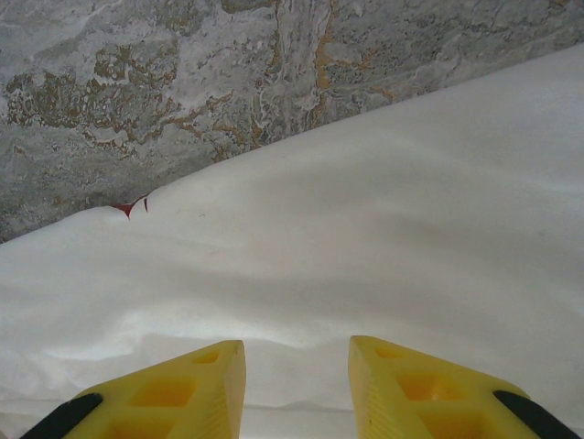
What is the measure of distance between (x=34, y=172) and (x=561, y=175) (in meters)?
0.245

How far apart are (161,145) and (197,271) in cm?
6.0

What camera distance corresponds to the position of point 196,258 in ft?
0.540

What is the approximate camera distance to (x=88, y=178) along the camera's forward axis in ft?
0.603

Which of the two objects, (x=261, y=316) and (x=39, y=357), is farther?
(x=39, y=357)

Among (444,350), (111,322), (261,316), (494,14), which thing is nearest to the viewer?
(494,14)

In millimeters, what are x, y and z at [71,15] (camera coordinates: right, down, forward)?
(-105, -97, 169)

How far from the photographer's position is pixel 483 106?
110 mm

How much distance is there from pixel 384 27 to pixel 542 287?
0.098m

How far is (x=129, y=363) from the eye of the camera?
184 millimetres

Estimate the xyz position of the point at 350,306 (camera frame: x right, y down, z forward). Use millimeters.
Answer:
(23, 34, 139)

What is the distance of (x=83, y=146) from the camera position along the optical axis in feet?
0.595

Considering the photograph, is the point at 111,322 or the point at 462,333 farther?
the point at 111,322

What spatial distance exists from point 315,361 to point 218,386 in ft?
0.277

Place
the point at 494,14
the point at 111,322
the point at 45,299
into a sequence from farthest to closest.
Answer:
the point at 45,299, the point at 111,322, the point at 494,14

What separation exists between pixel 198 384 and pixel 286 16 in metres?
0.123

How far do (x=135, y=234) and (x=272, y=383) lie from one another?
92mm

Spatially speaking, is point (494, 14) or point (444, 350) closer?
point (494, 14)

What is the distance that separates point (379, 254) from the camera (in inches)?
5.15

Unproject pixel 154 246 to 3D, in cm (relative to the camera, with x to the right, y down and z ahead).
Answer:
(-6.6, 1.3, 17.1)

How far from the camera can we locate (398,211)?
126mm

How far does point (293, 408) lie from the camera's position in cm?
14.6

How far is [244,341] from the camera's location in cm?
15.5
